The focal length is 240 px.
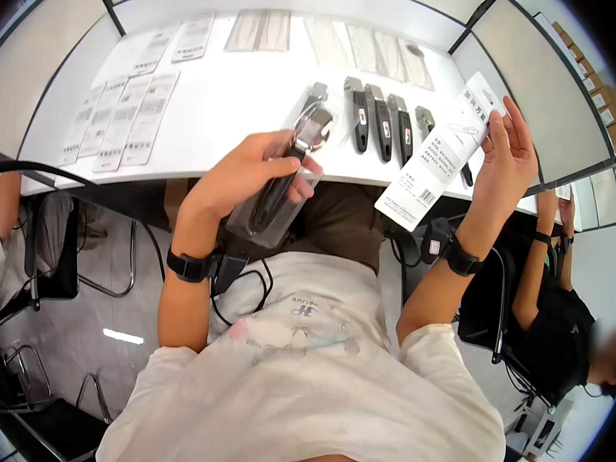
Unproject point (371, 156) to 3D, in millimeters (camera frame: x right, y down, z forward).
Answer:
(107, -124, 373)

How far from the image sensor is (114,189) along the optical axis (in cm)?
99.0

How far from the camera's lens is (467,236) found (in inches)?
10.25

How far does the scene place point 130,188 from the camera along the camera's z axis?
1.018 metres

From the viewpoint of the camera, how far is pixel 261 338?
344mm

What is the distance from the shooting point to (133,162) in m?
0.309

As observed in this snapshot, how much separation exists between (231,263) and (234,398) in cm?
16.5

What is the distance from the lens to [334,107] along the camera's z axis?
0.373 meters

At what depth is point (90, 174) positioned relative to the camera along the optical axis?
0.289 meters

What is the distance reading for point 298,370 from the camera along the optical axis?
24.9 cm

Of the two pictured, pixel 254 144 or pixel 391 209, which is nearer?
pixel 254 144

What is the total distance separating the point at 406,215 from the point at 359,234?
22.5 centimetres

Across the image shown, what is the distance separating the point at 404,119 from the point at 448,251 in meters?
0.242

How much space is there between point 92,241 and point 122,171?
0.928m

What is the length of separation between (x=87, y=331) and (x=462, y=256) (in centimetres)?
163.9

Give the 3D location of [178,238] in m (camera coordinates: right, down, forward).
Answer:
(-0.148, 0.008, 0.243)

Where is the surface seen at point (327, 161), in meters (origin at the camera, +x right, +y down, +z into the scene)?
(0.031, -0.110, 0.365)

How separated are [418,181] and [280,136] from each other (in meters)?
0.167

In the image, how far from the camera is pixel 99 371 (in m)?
0.736
